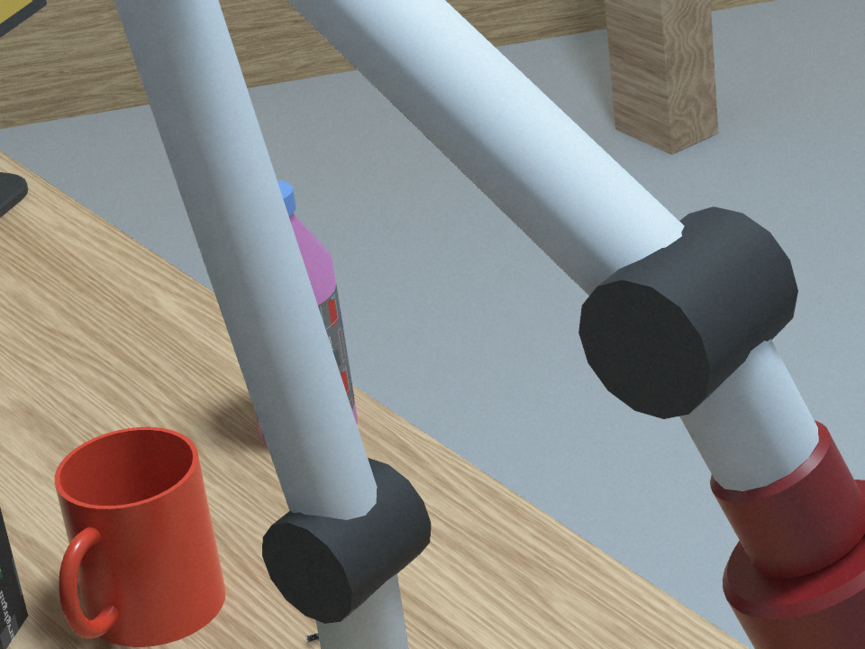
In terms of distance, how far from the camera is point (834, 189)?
3.452m

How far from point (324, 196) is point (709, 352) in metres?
2.829

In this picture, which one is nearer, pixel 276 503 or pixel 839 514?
pixel 839 514

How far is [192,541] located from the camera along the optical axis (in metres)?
1.278

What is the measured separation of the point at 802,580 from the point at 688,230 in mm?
146

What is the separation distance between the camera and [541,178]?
2.843 feet

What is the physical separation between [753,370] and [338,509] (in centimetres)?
31.0

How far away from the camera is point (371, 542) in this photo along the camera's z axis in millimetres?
1110

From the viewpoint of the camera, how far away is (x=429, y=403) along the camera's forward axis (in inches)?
120.59

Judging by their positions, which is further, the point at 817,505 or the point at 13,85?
the point at 13,85

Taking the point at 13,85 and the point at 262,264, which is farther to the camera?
the point at 13,85

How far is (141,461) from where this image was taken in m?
1.324

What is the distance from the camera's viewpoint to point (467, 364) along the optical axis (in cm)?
313.8

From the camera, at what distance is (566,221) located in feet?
2.828

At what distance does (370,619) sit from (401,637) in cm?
2.8

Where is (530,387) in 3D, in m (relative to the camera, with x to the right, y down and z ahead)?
(0.131, 0.084, 3.069)

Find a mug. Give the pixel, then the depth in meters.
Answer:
(141, 545), 1.260 meters

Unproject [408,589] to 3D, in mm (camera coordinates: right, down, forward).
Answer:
(-14, 152, 1312)
